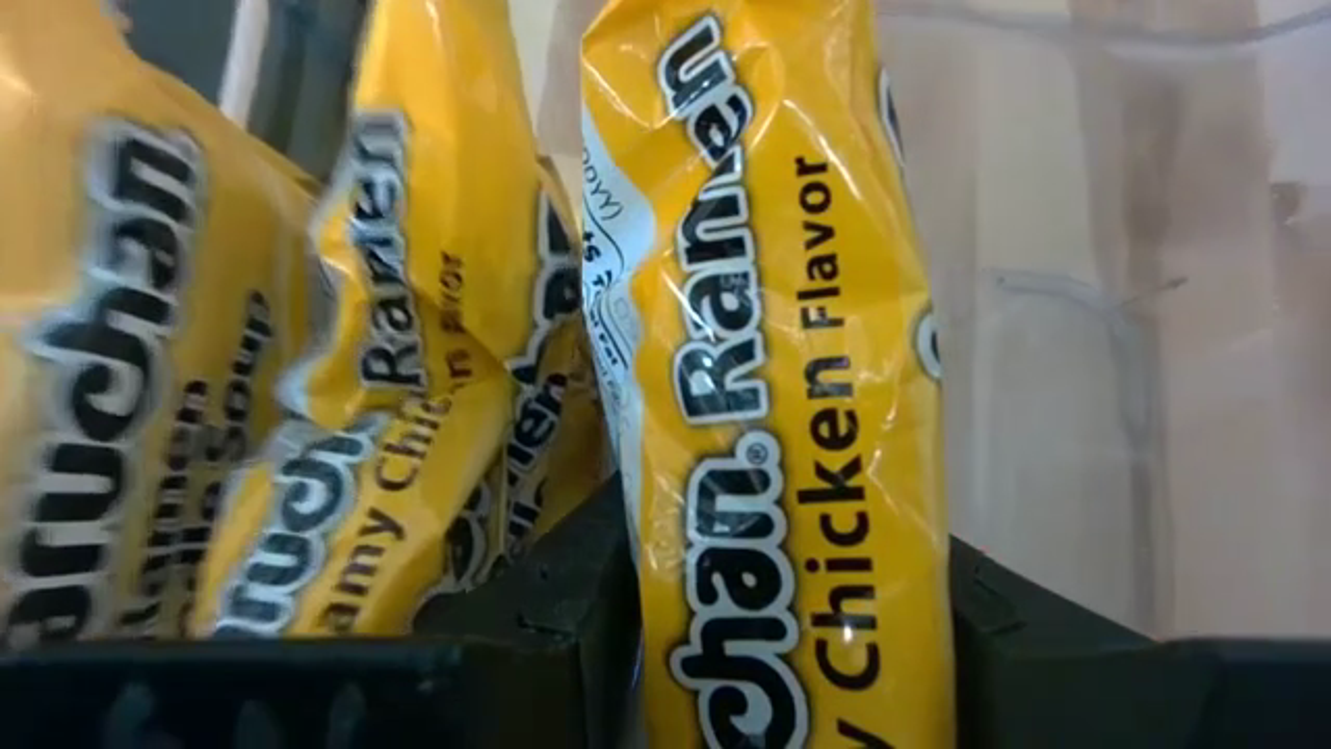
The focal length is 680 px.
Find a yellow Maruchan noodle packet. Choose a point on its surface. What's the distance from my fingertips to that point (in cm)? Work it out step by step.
Where the fingertips would meet: at (733, 498), depth: about 11.0 cm
Yellow Maruchan noodle packet: at (755, 288), depth: about 6.6 cm
Forward = object depth - fingertip depth = 6.6 - 11.0 = -4.4 cm
Right of the fingertips: about -0.2 cm
Down from the fingertips: about -2.8 cm
Distance = sqrt(forward^2 + right^2 + down^2) = sqrt((-4.4)^2 + (-0.2)^2 + (-2.8)^2) = 5.2 cm
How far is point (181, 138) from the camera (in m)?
0.090
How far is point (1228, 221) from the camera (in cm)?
19.8
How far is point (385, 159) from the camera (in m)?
0.079
